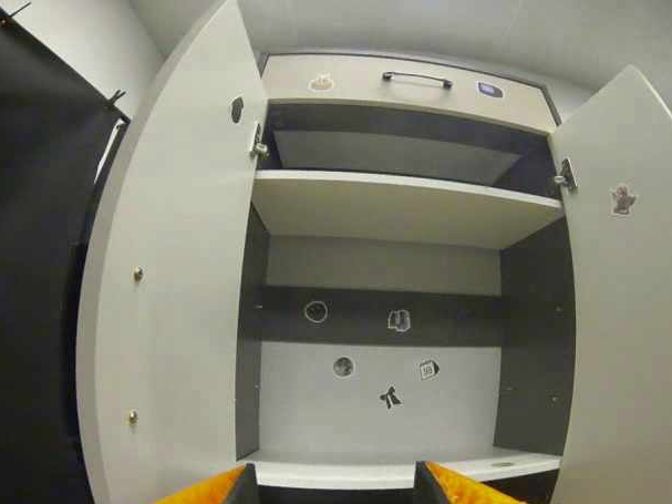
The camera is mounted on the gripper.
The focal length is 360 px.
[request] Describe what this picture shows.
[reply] A pale cabinet with dark inner panels stands with its doors swung wide, showing empty shelves and small picture stickers, with black fabric hanging on the left.
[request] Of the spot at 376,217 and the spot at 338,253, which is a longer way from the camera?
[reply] The spot at 338,253.
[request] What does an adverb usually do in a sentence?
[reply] It modifies a verb, an adjective or another adverb.
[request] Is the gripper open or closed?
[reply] It is open.
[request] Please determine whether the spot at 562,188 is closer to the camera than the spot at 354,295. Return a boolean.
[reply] True
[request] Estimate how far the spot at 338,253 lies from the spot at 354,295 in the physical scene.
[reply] Approximately 103 mm.
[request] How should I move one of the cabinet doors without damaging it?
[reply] Swing it slowly on its hinges and avoid forcing it or pulling it sideways.
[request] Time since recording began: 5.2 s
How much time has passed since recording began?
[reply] 5.2 s
